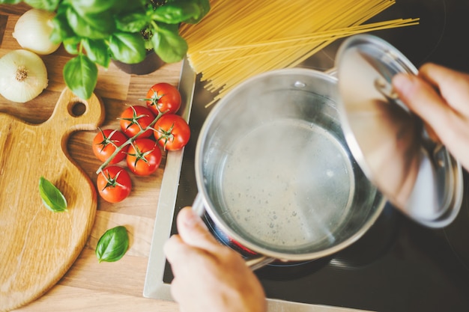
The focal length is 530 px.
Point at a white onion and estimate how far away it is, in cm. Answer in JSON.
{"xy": [35, 31], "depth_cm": 70.3}
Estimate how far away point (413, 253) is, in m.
0.673
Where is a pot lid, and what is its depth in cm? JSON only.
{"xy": [394, 135], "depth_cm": 55.6}
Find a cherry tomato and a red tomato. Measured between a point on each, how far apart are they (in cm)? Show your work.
Cherry tomato: pixel (171, 132), depth ≈ 67.6 cm
Red tomato: pixel (144, 156), depth ≈ 67.5 cm
Difference in the image plane ≈ 4.8 cm
Depth difference = 67.6 − 67.5 = 0.1 cm
Straight-line distance = √(difference in the image plane² + depth difference²) = √(4.8² + 0.1²) = 4.8 cm
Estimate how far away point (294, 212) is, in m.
0.691
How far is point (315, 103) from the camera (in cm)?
69.8
